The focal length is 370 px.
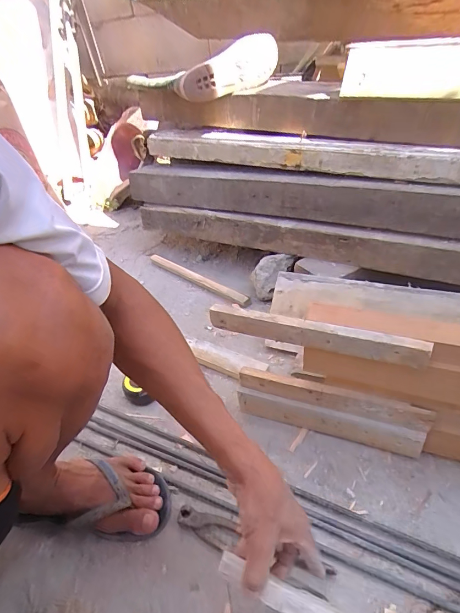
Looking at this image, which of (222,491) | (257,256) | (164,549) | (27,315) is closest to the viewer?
(27,315)

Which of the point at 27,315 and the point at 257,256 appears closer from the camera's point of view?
the point at 27,315

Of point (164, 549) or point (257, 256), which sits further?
point (257, 256)

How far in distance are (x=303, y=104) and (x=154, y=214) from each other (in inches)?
17.87

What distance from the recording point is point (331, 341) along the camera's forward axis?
0.504 metres

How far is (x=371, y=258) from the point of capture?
0.796 meters

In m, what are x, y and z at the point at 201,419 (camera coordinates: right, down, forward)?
(-0.031, 0.121, 0.398)

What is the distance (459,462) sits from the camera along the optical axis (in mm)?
587

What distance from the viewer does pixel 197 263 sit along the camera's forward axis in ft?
3.428

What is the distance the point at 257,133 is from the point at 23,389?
2.606 feet

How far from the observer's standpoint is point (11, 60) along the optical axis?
52.75 inches

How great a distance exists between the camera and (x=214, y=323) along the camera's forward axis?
1.857 ft

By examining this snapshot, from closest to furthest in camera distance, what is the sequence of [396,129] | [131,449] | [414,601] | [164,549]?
[414,601]
[164,549]
[131,449]
[396,129]

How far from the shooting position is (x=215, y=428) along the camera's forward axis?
1.293 feet

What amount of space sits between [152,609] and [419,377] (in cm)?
46.3

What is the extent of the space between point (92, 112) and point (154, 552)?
1.598 meters

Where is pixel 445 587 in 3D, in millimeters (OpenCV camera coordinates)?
(269, 351, 466)

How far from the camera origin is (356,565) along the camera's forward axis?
1.619 ft

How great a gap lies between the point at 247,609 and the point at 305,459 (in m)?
0.221

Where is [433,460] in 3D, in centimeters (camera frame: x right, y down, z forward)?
(32.5, 24.6, 59.4)

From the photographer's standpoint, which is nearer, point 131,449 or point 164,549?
point 164,549

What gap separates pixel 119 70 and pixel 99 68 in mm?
200

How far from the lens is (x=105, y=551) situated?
53.1 cm
